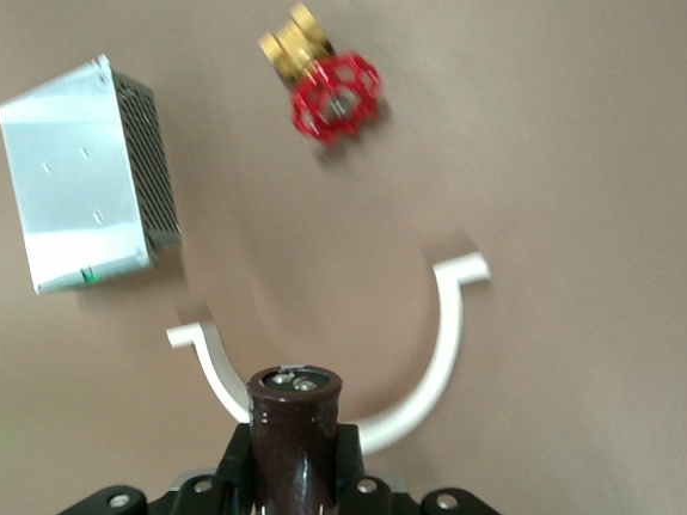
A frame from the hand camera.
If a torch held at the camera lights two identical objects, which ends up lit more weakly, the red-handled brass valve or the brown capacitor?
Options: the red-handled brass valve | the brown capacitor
the red-handled brass valve
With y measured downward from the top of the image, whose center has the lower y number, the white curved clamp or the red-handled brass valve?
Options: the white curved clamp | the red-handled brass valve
the red-handled brass valve
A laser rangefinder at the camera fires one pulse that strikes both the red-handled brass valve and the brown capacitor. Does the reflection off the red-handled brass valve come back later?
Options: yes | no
yes
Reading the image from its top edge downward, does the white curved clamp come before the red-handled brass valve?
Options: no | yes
no
